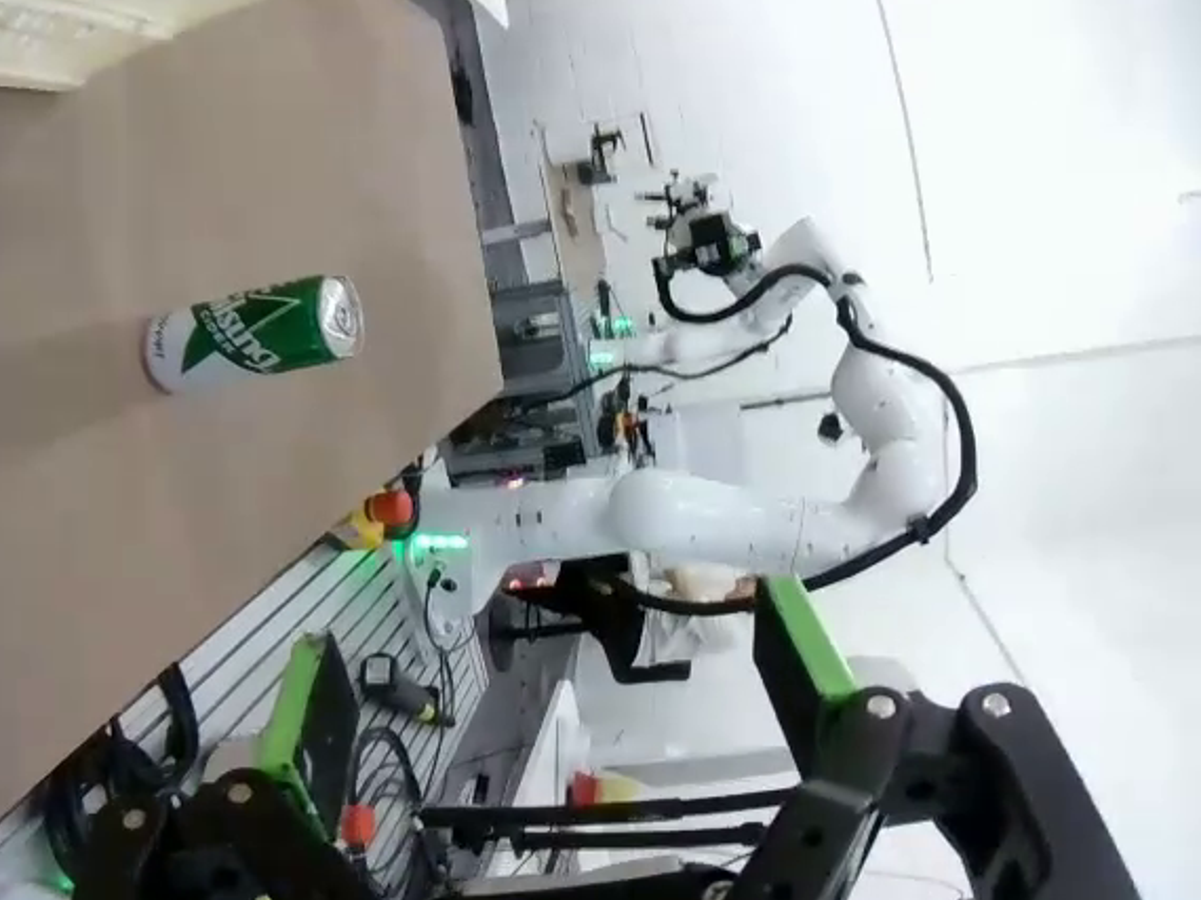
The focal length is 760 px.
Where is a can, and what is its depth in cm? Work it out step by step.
Pixel: (304, 323)
Opposite edges: (244, 294), (260, 373)
Span in the image = sqrt((260 - 244)^2 + (373 - 294)^2) = 81 px
Real span ≈ 4.6 cm
Depth = focal length * real span / span in the image = 760 * 4.6 / 81 = 43.2 cm
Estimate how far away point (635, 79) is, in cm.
400.4
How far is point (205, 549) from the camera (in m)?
0.465
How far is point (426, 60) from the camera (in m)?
1.002
